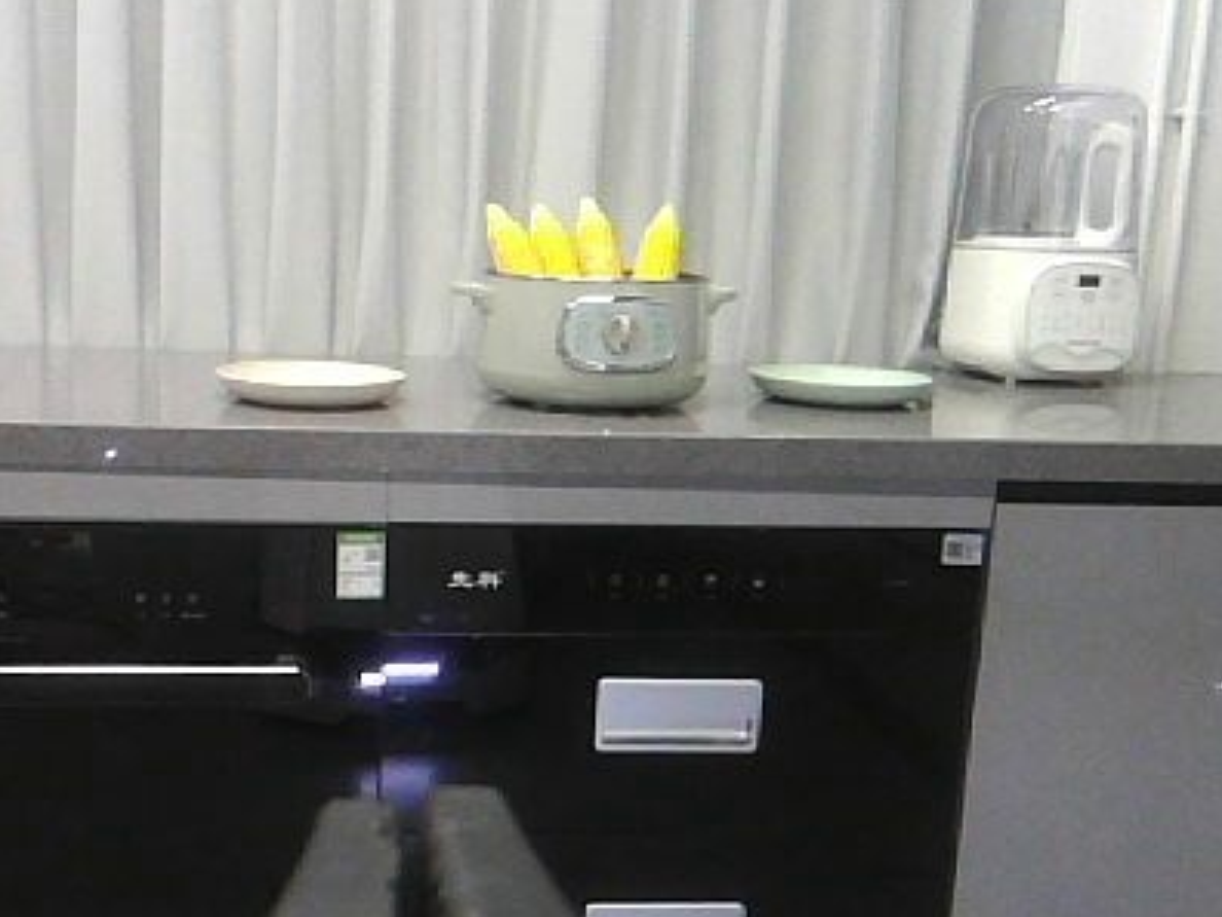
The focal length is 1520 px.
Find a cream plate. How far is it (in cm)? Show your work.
Location: (285, 384)
Edges: (223, 382), (402, 382)
Size in the image = 402 − 223 = 179 px
Actual size ≈ 17.9 cm
Distance = focal length × actual size ÷ size in the image = 1520 × 17.9 ÷ 179 = 152.0 cm
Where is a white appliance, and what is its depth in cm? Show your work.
Location: (1044, 236)
Edges: (1035, 376), (1054, 87)
Size in the image = √((1054 − 1035)² + (376 − 87)²) = 290 px
Actual size ≈ 35.9 cm
Distance = focal length × actual size ÷ size in the image = 1520 × 35.9 ÷ 290 = 188.2 cm
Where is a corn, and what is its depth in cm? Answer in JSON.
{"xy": [510, 239], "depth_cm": 162.0}
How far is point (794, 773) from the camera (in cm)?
152.6
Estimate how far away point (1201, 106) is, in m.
2.04
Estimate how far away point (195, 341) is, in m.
2.01
